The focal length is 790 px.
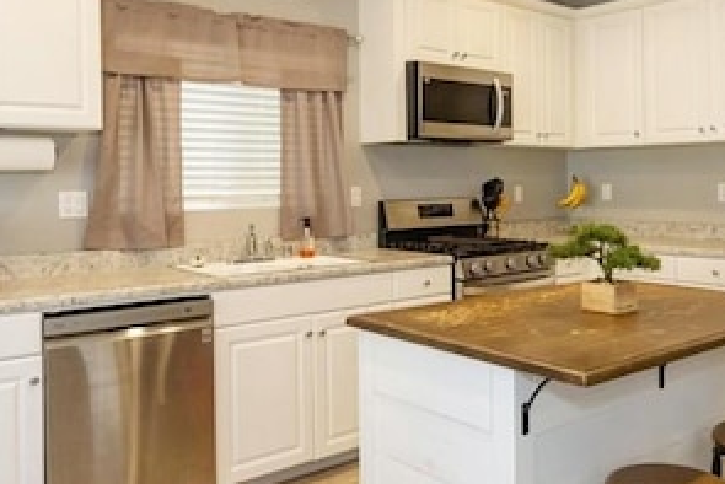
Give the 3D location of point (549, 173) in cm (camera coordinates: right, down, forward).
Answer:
(130, -48, 534)

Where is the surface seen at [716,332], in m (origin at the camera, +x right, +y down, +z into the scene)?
(0.89, 0.23, 1.89)

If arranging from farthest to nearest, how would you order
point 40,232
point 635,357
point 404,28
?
point 404,28
point 40,232
point 635,357

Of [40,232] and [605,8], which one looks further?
[605,8]

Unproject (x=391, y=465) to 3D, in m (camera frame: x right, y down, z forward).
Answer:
(0.09, 0.60, 2.15)

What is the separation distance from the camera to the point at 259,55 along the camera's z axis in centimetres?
397

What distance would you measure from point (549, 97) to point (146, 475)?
3.15 m

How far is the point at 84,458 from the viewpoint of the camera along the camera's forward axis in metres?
2.99

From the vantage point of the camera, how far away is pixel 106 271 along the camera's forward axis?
11.7ft

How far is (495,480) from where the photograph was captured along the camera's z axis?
179cm

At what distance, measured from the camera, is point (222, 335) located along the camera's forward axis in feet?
10.7

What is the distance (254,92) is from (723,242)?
2.80 meters

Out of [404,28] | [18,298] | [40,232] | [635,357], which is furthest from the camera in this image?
[404,28]

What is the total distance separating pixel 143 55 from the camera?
12.0ft

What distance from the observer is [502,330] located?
1.99 meters

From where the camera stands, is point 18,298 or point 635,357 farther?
point 18,298

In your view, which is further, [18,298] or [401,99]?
[401,99]

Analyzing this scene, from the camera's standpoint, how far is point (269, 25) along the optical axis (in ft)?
13.1

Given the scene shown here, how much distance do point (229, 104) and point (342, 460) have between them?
5.86 feet

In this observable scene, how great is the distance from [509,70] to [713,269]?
5.41 ft

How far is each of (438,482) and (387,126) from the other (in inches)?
100

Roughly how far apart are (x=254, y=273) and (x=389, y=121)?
1.24 metres

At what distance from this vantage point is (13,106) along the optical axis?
311 centimetres
